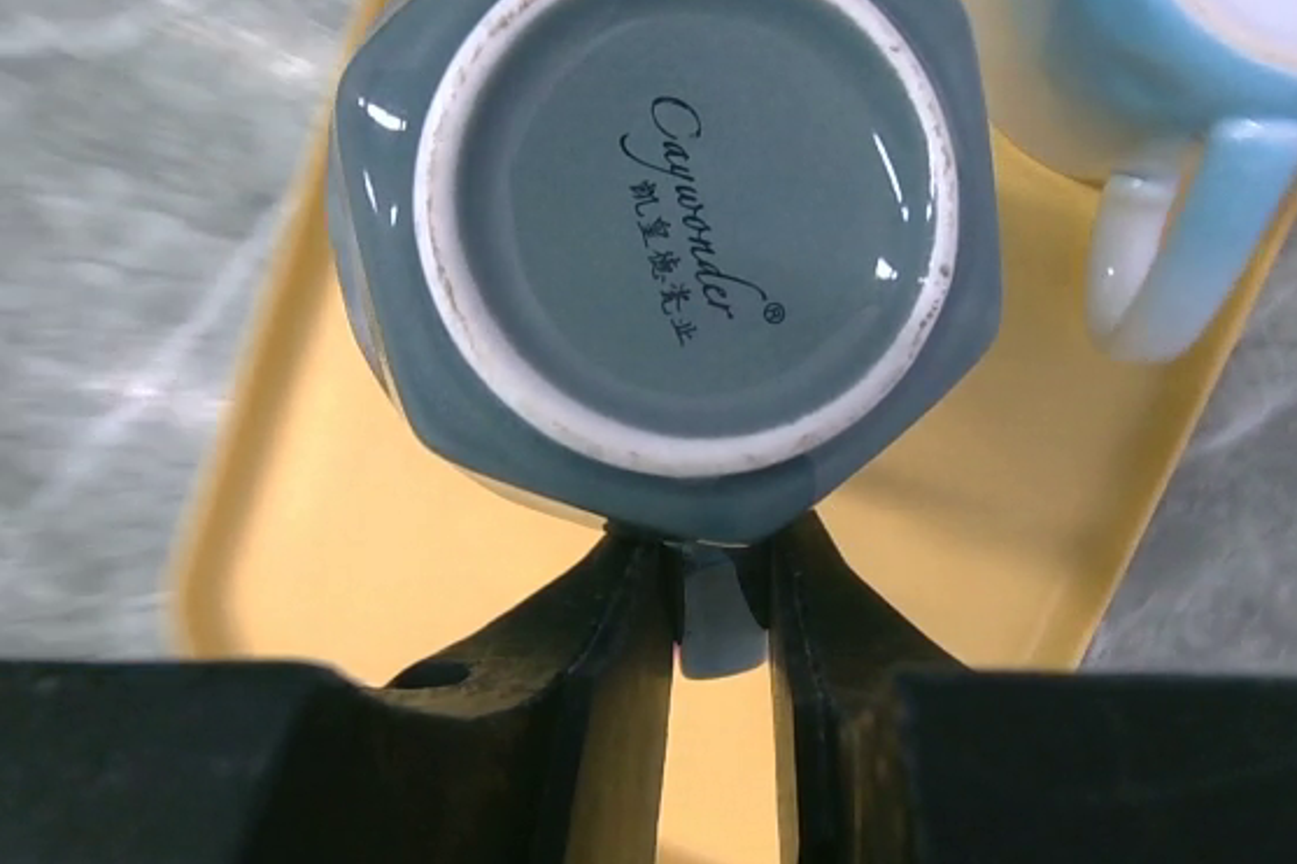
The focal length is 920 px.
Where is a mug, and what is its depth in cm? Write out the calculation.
Location: (662, 206)
Edge pixels: (358, 50), (977, 359)
Apparent size = √((977 - 358)² + (359 - 50)²) = 692 px
Physical size ≈ 6.0 cm
Distance from the camera = focal length × physical size / apparent size = 920 × 6.0 / 692 = 8.0 cm
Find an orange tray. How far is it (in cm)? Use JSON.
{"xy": [336, 548], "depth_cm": 24.2}
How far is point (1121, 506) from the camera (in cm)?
23.2
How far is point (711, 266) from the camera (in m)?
0.078
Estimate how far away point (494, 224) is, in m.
0.077
